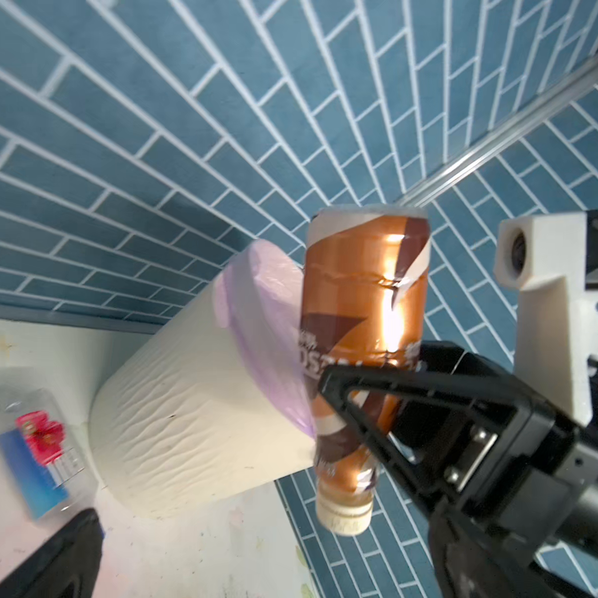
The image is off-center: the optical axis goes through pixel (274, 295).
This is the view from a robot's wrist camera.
(1) Describe the brown bottle's position with the gripper's fingertips as the reference point: three values x, y, z in centimetres, camera axes x right, y down, z forward.
Solution: (4.9, -8.5, 6.0)
